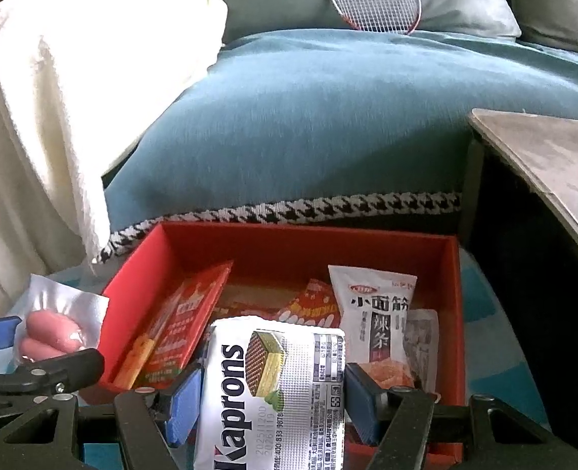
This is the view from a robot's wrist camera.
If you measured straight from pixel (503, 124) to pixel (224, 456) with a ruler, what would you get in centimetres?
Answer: about 32.1 cm
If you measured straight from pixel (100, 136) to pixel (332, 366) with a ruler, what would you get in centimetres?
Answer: about 31.5 cm
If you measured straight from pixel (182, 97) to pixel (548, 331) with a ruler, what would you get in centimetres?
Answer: about 44.1 cm
